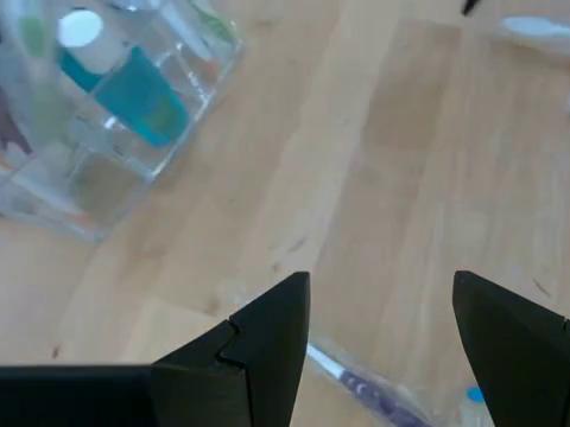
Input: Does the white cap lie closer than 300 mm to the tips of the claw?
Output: Yep
